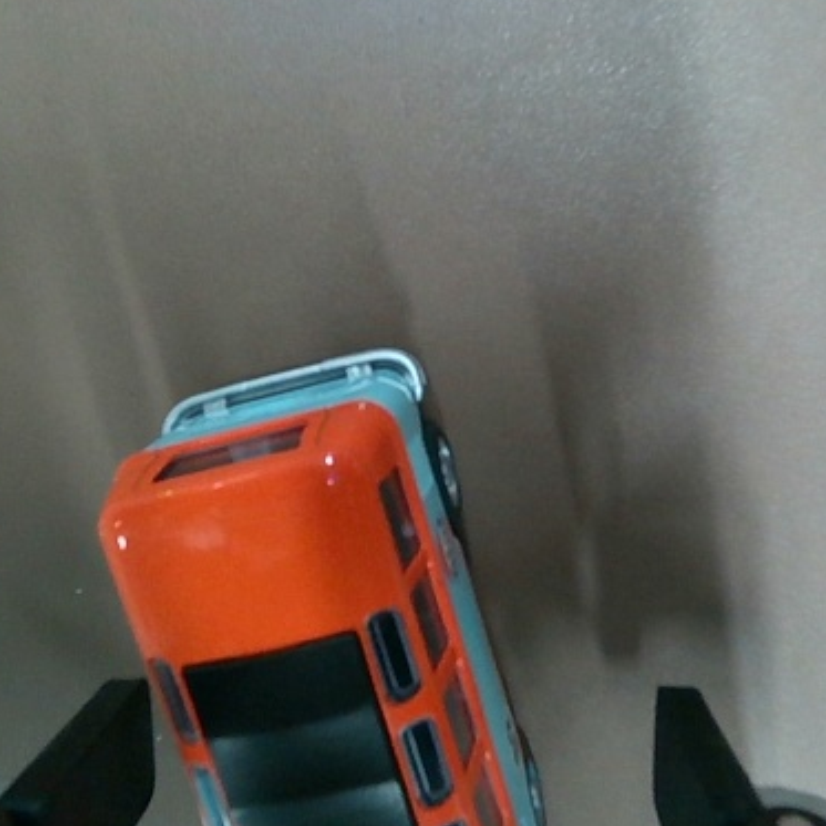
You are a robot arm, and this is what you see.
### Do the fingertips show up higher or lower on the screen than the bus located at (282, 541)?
In the photo, the fingertips appear lower than the bus located at (282, 541).

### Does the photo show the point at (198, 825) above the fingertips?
No.

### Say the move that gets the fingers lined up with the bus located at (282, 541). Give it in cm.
Approximately 1.5 cm to the left and 4.5 cm up.

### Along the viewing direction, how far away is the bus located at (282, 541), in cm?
Looks like 11.8 cm.

